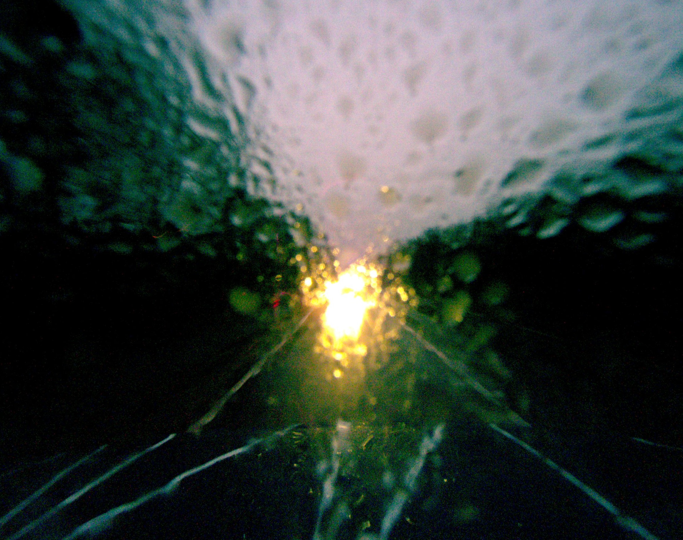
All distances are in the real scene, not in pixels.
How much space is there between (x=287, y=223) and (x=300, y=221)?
26.2 feet

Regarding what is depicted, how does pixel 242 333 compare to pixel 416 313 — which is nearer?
pixel 242 333

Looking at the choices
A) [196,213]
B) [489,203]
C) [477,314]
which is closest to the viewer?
[477,314]

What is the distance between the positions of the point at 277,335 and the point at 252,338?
73cm

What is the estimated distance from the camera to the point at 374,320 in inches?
408

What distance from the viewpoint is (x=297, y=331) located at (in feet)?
29.5

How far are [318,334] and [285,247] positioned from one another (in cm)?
4090

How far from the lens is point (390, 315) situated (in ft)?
38.7

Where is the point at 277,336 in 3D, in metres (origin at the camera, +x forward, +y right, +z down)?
(8.59, -1.92, 1.98)

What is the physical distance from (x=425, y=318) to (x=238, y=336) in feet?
21.8

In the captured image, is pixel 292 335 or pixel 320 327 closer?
pixel 292 335

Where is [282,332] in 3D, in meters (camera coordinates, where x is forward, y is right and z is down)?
(9.19, -1.89, 1.99)

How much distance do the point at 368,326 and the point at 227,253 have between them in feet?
66.0

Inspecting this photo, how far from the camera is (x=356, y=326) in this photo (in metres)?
9.33

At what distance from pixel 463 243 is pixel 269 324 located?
2855 cm

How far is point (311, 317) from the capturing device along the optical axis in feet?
39.2

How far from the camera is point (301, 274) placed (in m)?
65.0

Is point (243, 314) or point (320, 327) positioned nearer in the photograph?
point (320, 327)

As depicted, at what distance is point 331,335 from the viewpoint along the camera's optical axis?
8.13 meters

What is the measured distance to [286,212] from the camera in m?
53.2

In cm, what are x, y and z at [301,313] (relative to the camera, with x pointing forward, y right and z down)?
(1361, -190, 207)

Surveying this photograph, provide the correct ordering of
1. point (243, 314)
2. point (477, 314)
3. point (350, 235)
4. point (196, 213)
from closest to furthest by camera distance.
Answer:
point (350, 235) < point (477, 314) < point (243, 314) < point (196, 213)

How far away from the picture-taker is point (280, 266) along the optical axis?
4758 cm
